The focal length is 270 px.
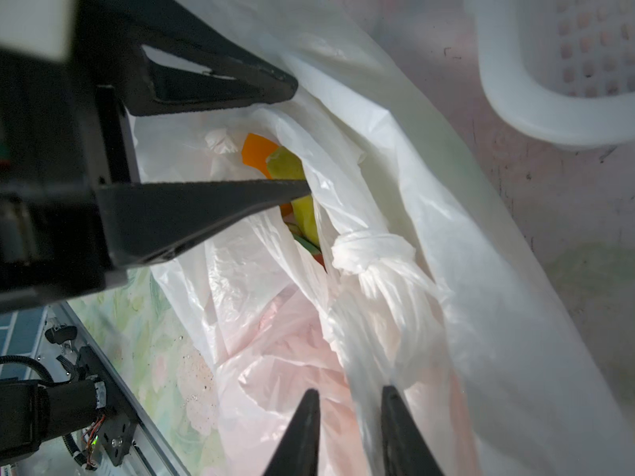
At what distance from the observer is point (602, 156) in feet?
0.497

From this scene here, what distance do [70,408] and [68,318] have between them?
0.767ft

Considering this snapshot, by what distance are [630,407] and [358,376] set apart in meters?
0.164

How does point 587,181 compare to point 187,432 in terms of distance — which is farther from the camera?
point 187,432

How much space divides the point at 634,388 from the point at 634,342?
0.023 meters

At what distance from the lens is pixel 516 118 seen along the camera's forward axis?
0.302ft

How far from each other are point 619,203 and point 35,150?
26.5 cm

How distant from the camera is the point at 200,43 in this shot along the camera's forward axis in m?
0.105

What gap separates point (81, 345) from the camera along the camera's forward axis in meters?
0.516

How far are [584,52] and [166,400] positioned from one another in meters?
0.521

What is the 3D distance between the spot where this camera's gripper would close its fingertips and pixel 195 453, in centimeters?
32.0

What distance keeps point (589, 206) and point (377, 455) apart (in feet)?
0.607

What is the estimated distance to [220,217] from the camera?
0.328 ft

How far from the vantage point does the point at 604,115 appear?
0.080 m

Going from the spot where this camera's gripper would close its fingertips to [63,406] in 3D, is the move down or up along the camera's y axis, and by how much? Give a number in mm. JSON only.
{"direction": "down", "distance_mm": 158}

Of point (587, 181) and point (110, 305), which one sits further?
point (110, 305)

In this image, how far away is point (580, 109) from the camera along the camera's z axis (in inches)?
3.29

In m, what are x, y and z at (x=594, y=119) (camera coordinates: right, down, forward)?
(0.092, -0.037, 0.081)

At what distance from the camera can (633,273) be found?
0.445 feet

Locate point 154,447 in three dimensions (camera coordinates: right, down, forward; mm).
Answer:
(-208, 253, 360)

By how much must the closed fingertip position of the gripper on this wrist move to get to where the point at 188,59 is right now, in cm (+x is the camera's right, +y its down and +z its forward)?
(-6.0, -11.8, 1.9)

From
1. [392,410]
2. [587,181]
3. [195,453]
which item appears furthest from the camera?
[195,453]

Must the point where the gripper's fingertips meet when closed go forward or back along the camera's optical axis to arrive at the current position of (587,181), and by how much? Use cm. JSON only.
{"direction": "forward", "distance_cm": 6.0}

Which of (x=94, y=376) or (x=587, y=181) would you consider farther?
(x=94, y=376)

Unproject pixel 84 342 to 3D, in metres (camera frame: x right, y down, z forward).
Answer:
(-0.408, 0.173, 0.509)

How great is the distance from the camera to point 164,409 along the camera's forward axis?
0.357 meters

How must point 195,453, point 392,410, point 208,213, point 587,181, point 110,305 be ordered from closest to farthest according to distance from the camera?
point 392,410 < point 208,213 < point 587,181 < point 195,453 < point 110,305
